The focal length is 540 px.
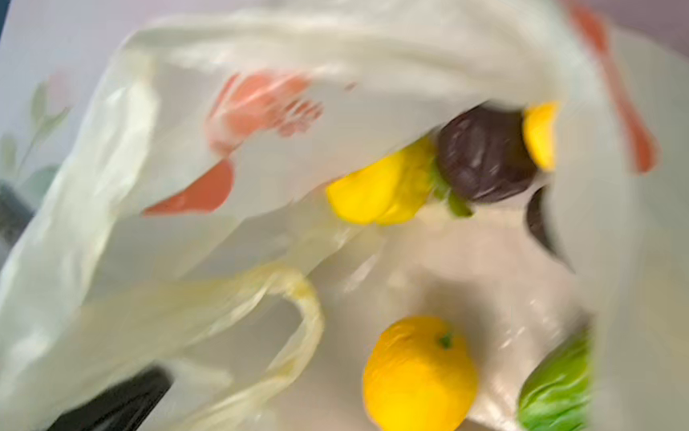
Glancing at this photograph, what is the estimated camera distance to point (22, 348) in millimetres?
221

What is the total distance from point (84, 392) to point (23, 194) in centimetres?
43.2

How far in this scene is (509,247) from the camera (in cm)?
32.7

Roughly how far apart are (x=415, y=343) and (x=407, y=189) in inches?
3.35

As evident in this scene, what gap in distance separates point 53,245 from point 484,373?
9.09 inches

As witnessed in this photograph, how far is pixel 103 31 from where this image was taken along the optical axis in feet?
1.955

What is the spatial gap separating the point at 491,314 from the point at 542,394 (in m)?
0.075

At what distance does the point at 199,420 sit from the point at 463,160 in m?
0.178

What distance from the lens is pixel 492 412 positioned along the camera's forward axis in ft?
1.062

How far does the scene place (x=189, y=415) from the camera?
300 mm

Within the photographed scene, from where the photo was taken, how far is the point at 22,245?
205 millimetres

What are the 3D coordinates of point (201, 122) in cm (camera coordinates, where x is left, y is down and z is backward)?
(3.8, -2.5, -17.4)

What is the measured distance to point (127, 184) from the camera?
0.591 ft

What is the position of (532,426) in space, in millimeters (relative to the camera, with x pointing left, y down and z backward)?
(-96, 102, -267)

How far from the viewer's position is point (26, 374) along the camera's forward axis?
8.91 inches

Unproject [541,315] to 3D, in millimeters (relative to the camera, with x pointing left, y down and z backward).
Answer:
(-118, 57, -311)

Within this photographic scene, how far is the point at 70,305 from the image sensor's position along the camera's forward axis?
20.8 centimetres
